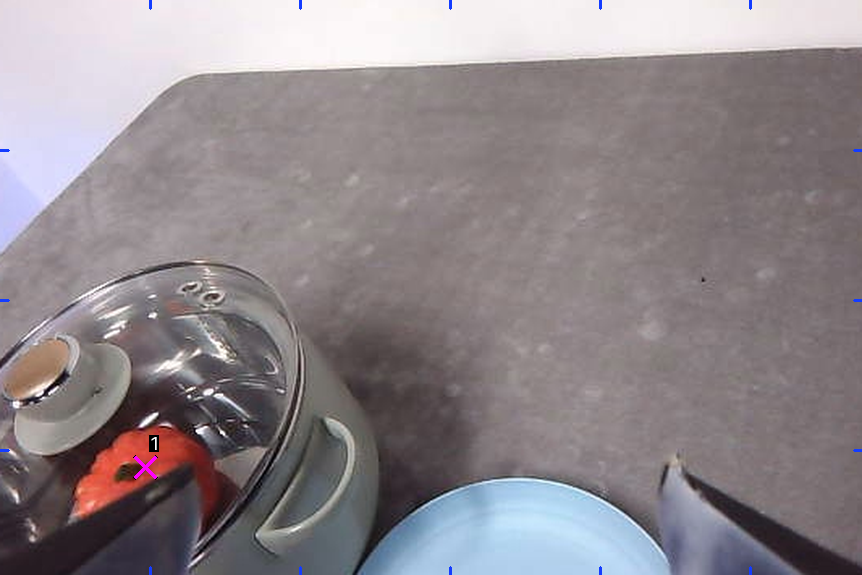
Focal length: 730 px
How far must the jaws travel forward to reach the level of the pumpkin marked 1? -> Around 26.4 cm to go.
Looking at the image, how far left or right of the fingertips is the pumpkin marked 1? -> Should be 16.9 cm to the left.
